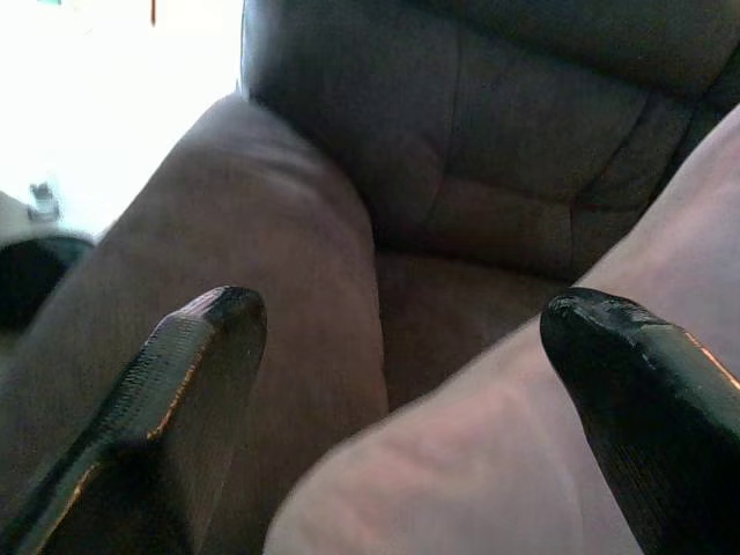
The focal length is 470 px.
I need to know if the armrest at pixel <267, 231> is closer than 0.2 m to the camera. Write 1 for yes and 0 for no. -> 0
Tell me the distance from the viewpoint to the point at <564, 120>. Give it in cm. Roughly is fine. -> Roughly 66 cm.
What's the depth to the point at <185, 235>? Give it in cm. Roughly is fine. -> Roughly 38 cm.
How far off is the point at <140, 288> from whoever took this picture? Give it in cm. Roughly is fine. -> Roughly 33 cm.
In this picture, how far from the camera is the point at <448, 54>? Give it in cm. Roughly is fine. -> Roughly 60 cm.
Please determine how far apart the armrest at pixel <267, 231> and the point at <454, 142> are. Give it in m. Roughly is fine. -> Roughly 0.32 m.
